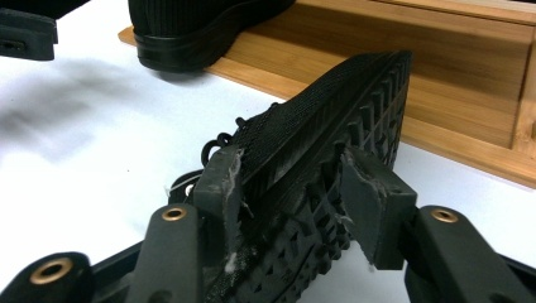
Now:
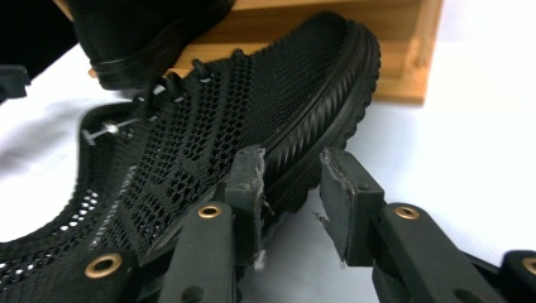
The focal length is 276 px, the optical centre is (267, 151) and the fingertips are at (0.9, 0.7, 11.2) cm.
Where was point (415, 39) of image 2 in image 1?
[529, 103]
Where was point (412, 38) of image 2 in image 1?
[525, 100]
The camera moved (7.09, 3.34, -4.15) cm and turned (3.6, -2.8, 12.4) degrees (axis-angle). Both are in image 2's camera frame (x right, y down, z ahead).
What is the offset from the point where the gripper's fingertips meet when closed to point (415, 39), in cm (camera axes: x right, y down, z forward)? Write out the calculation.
Same point in image 1: (529, 103)
Lens distortion: small
With the camera's turn undone = (529, 103) rotated by (-3.6, 2.8, -12.4) degrees = (536, 61)
Shift in x = 536 - 415 = 121 px
Pixels from centre = 536 - 267 = 269 px
Depth = (focal length * move right - pixels from centre * move ahead) / shift = (276 * 7.09 - 269 * (-4.15)) / 121 = (1956.84 - (-1116.35)) / 121 = 3073.19 / 121 = 25.4 cm
Right of the camera = (x - centre x) * depth / focal length = (415 - 267) * 25.4 / 276 = 13.6 cm
Down from the camera = (y - centre y) * depth / focal length = (39 - 151) * 25.4 / 276 = -10.3 cm
Offset = (right, down, depth) - fingertips = (13.6, -10.3, 25.4) - (0.9, 0.7, 11.2) = (12.7, -11.0, 14.2) cm
Between the fingers? no
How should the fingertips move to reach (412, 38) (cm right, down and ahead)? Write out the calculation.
Same point in image 1: (525, 100)
Lens distortion: small
With the camera's turn undone = (525, 100) rotated by (-3.6, 2.8, -12.4) degrees = (531, 59)
Shift in x = 531 - 412 = 119 px
Pixels from centre = 531 - 267 = 264 px
Depth = (focal length * move right - pixels from centre * move ahead) / shift = (276 * 7.09 - 264 * (-4.15)) / 119 = (1956.84 - (-1095.6)) / 119 = 3052.44 / 119 = 25.7 cm
Right of the camera ≈ 13.7 cm
Down from the camera ≈ -10.6 cm
Offset = (right, down, depth) - fingertips = (13.7, -10.6, 25.7) - (0.9, 0.7, 11.2) = (12.8, -11.3, 14.5) cm
Between the fingers? no
